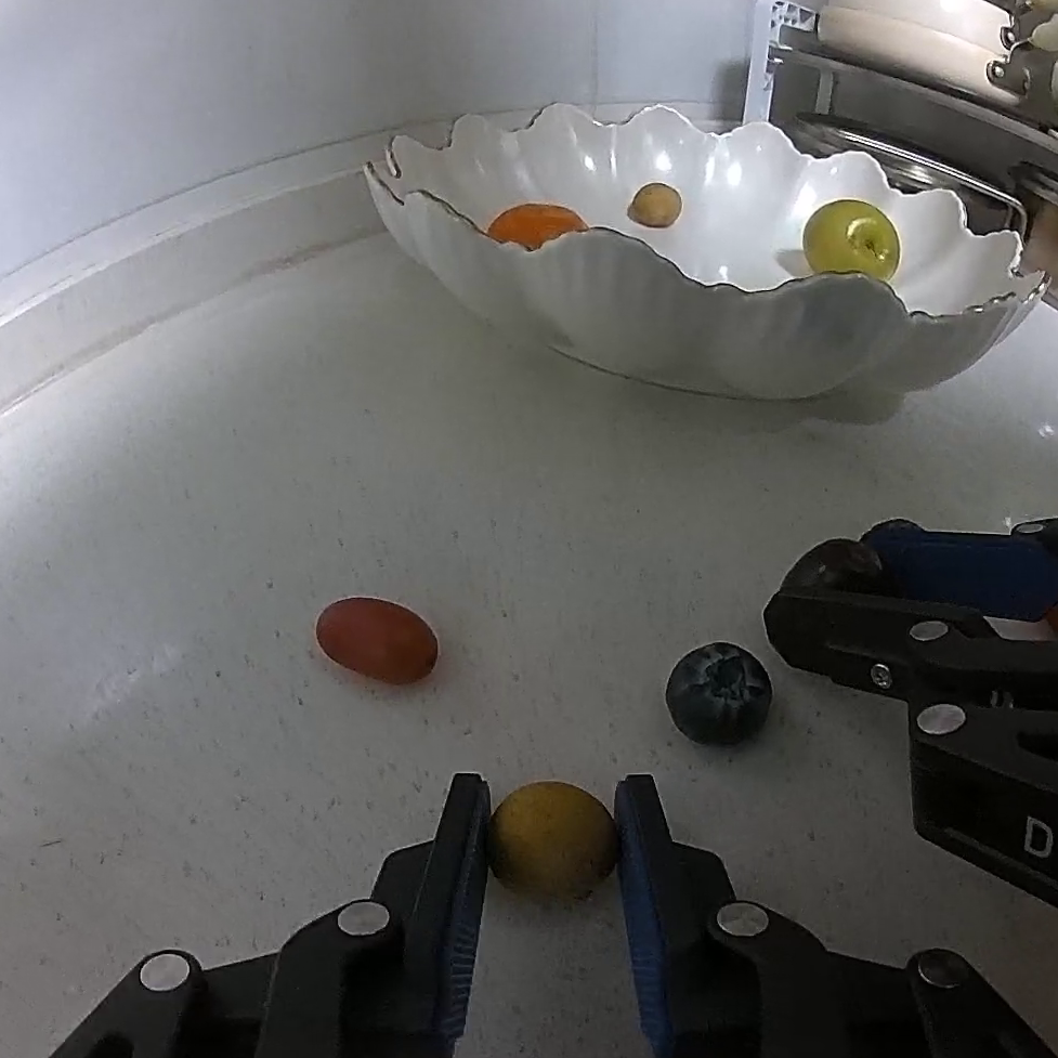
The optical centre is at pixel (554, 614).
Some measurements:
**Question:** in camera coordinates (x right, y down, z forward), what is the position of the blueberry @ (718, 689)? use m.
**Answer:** (0.033, 0.013, 0.131)

